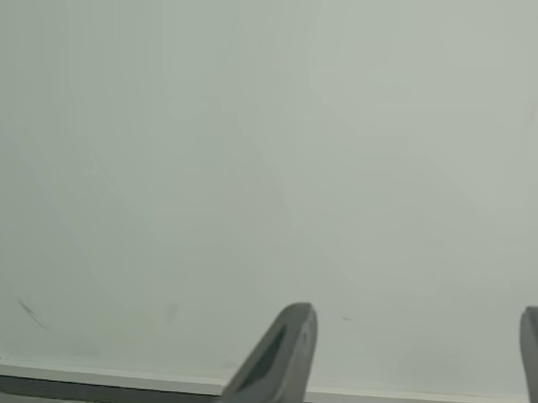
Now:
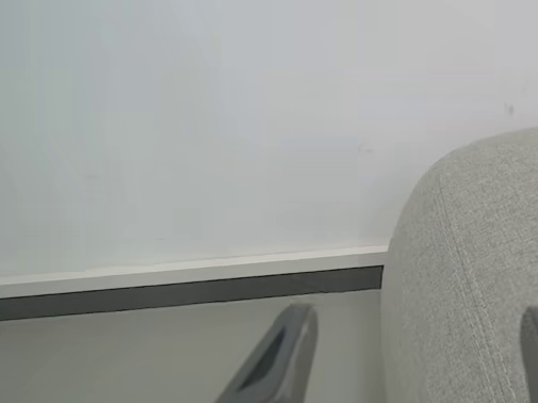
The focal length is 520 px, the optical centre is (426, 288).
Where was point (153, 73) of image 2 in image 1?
[416, 248]
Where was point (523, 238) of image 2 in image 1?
out of view
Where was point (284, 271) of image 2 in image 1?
out of view
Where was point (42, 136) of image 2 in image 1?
[324, 285]
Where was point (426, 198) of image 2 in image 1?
out of view
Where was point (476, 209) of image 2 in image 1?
out of view
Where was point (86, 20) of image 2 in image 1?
[379, 210]
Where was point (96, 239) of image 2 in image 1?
[338, 365]
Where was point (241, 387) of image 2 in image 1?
on the gripper
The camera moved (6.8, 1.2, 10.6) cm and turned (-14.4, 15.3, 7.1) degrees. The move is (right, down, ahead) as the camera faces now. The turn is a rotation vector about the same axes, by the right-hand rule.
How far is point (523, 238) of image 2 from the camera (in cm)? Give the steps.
Match in image 1: out of view, so can't triangulate
Estimated depth ≈ 26.4 cm
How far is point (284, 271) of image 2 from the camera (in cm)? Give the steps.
Match in image 1: out of view, so can't triangulate
Estimated depth ≈ 67.7 cm
